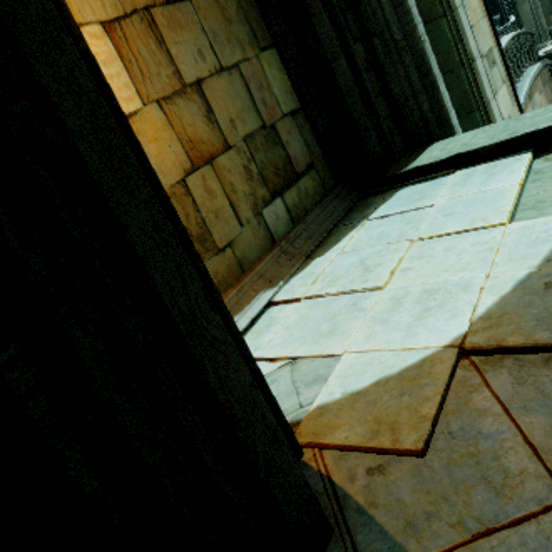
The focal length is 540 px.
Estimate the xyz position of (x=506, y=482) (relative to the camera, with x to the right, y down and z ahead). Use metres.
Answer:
(0.93, 0.83, 2.30)

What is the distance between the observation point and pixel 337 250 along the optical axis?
5.40 metres

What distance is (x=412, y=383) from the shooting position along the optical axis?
10.00 feet

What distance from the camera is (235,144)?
5304mm

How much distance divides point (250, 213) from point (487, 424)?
329 cm

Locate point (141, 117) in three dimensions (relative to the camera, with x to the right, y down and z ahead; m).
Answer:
(-1.14, -1.35, 4.41)

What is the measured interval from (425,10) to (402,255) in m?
6.82

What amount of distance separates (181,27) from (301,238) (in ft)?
7.99

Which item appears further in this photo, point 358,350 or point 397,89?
point 397,89

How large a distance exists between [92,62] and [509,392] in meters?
2.48

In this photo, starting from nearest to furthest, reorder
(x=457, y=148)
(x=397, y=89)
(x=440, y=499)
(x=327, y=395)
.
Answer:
(x=440, y=499) < (x=327, y=395) < (x=457, y=148) < (x=397, y=89)

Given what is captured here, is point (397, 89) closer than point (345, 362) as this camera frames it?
No

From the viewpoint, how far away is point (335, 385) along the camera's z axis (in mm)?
3351

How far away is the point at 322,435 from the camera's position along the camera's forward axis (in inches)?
118

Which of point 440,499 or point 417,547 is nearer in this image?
point 417,547

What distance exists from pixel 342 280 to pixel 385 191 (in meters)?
2.19

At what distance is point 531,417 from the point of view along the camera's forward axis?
2.53 m

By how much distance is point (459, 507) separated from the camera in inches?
90.2

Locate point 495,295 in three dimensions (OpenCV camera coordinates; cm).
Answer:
(137, 11, 340)

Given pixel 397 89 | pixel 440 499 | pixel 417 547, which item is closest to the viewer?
pixel 417 547

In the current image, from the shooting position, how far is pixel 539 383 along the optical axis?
105 inches

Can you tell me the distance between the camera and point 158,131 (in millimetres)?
4534

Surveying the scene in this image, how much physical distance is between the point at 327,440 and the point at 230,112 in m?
3.54
